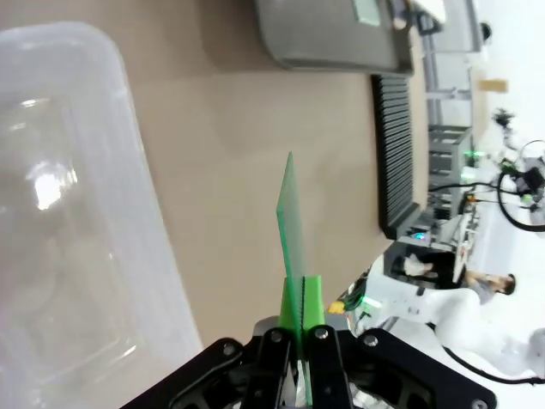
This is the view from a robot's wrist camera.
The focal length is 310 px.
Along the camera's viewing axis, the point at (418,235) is 2.724 metres out.
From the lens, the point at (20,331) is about 0.203 metres away.
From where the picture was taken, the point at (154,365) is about 0.321 metres away.
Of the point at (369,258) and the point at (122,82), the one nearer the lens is the point at (122,82).
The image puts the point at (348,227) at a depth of 0.596 metres.
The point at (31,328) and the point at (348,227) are 0.541 metres apart.
